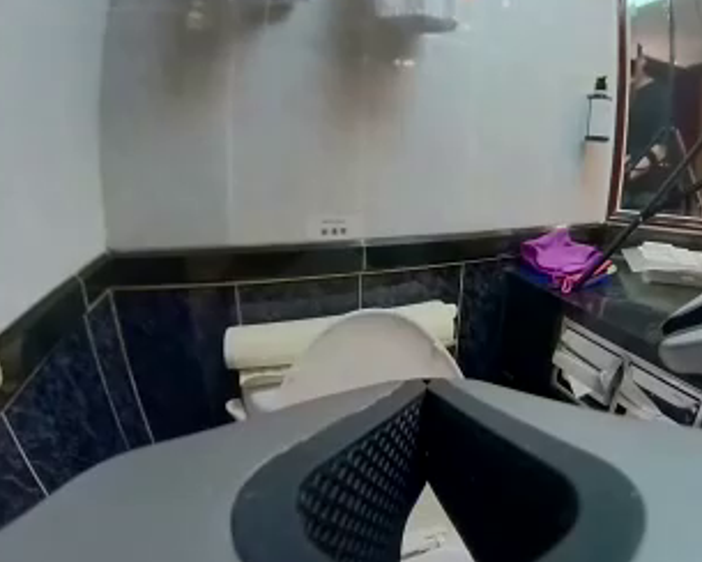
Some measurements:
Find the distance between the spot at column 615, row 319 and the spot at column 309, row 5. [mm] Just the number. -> 773
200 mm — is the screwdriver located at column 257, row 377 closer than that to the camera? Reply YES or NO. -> not visible
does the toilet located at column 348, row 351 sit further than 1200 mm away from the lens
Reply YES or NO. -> NO
